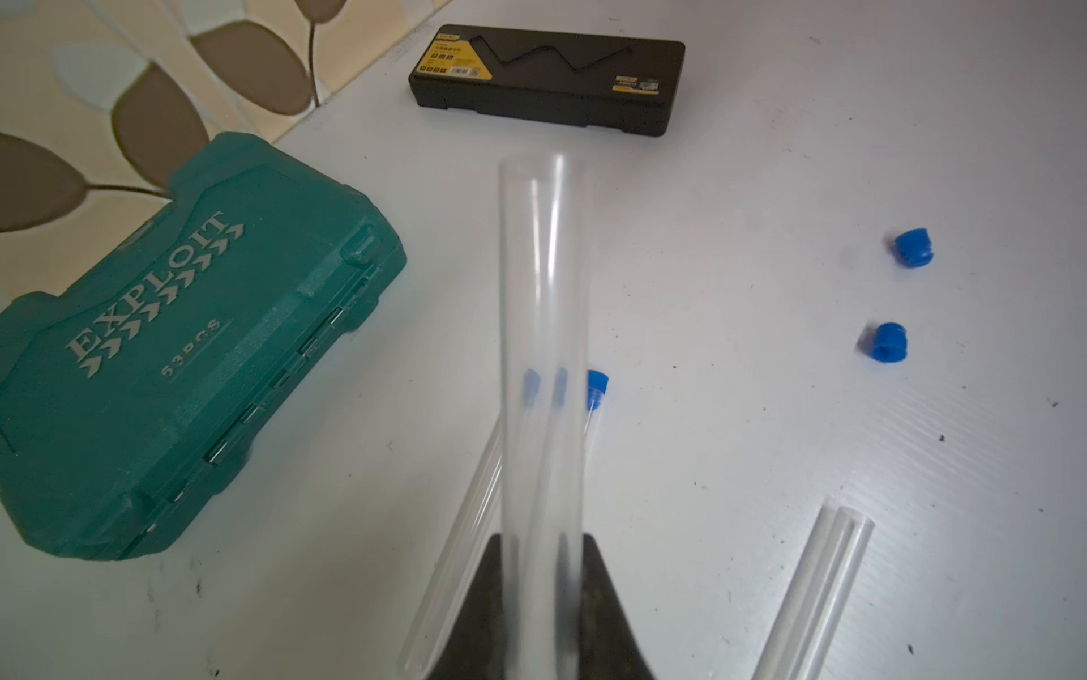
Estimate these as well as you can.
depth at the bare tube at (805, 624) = 0.182 m
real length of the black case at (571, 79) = 0.237 m
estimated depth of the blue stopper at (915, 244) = 0.246 m
